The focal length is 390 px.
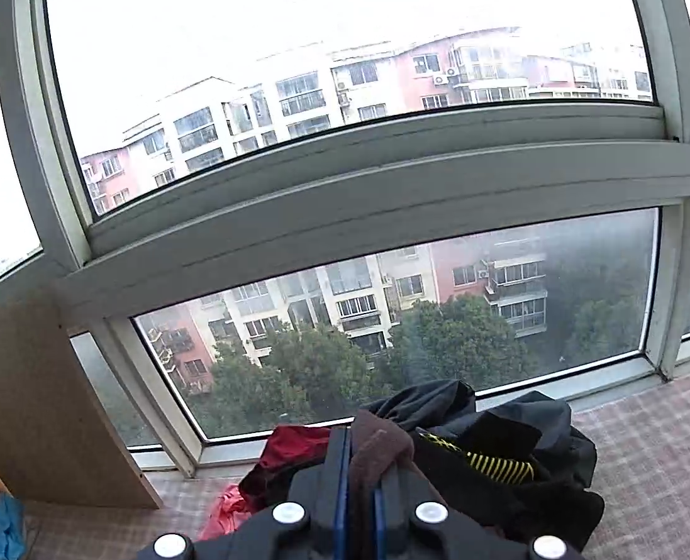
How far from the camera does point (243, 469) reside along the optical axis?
59.5 cm

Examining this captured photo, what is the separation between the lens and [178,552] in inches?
2.16

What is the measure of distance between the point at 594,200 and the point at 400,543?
0.446m

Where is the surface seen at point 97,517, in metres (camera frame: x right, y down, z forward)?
(-0.497, 0.442, 0.536)

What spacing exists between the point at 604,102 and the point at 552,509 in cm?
49.3

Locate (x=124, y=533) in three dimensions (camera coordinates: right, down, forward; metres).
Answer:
(-0.405, 0.434, 0.498)

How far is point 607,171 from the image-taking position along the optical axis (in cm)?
36.0

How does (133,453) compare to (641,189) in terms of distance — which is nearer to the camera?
(641,189)

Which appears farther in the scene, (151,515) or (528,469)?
(151,515)

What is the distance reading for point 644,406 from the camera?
0.453m

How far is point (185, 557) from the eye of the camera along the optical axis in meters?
0.054

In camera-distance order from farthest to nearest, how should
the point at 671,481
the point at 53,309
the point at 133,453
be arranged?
1. the point at 133,453
2. the point at 53,309
3. the point at 671,481

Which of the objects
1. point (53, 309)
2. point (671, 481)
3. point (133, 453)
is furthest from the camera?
point (133, 453)

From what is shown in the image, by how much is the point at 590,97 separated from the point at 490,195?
0.748 feet

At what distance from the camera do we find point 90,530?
505mm

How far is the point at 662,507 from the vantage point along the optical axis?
0.298 metres

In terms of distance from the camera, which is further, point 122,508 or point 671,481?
point 122,508

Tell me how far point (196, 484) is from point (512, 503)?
0.534 m

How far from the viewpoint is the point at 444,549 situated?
0.060m

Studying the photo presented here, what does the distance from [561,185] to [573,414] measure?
1.150ft

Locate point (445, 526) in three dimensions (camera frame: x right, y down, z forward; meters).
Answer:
(0.021, 0.050, 0.065)

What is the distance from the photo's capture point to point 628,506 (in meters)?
0.324

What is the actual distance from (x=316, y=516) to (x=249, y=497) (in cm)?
49.6
